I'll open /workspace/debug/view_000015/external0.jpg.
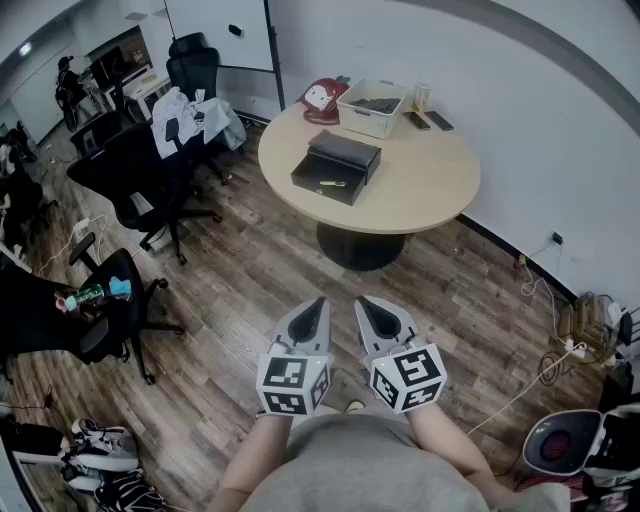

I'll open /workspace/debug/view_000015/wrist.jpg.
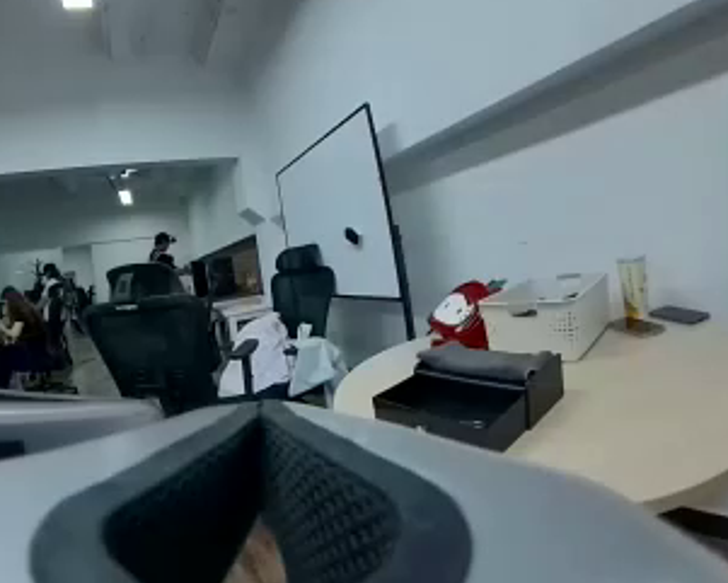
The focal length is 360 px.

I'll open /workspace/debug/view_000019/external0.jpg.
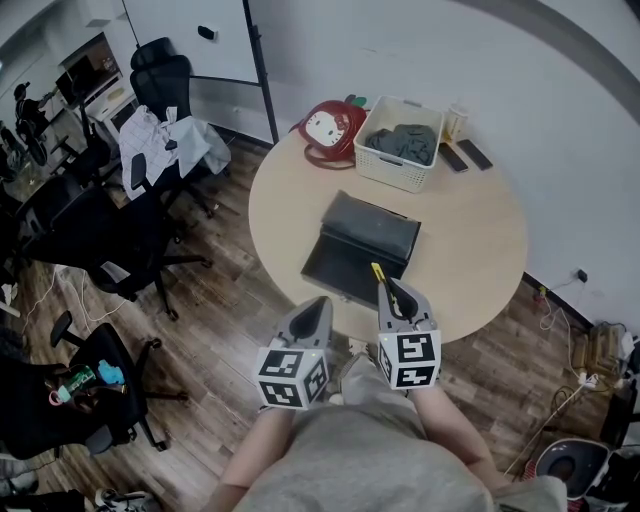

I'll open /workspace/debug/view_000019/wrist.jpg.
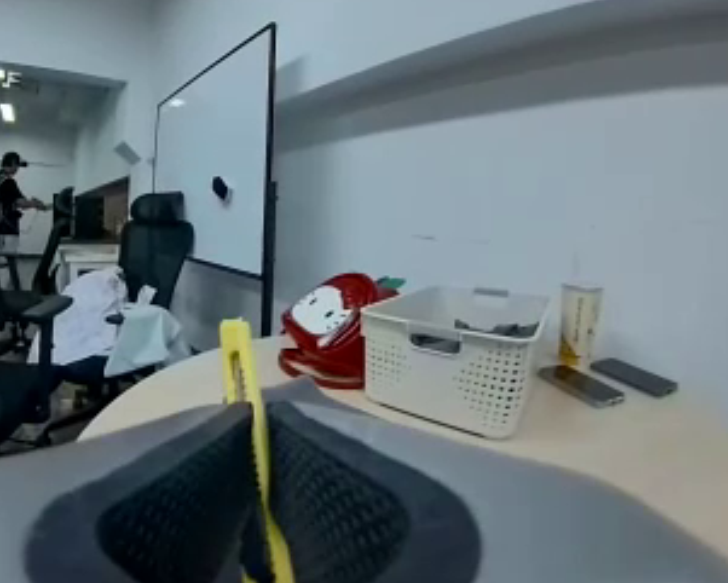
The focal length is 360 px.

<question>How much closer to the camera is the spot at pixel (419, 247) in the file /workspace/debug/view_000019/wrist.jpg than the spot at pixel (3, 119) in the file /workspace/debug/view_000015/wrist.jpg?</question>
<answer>0.75m</answer>
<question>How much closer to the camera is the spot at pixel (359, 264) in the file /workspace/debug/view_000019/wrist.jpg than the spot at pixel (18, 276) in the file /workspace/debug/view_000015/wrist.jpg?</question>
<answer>2.13m</answer>
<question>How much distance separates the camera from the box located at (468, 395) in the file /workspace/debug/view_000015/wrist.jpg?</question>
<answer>0.68m</answer>
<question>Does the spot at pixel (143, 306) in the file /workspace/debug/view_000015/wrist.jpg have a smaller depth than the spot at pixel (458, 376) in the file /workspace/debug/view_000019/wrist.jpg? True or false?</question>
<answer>False</answer>
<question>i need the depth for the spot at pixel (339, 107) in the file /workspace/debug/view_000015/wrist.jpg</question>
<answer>1.92m</answer>
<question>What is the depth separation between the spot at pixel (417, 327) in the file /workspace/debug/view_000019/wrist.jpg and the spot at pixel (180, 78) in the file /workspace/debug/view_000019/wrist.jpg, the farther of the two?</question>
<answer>1.31m</answer>
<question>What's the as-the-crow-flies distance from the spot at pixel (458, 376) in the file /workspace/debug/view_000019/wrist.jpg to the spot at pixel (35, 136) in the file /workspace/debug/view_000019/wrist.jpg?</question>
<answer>5.46m</answer>
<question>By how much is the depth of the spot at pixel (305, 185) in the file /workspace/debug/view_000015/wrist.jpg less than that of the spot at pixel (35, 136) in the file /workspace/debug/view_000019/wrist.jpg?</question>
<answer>0.98m</answer>
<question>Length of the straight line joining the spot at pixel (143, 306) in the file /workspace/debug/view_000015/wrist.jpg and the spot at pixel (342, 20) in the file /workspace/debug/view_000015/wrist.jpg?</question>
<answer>1.80m</answer>
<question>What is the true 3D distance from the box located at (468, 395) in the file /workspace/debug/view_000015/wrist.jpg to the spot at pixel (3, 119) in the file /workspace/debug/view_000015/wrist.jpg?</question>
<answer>3.72m</answer>
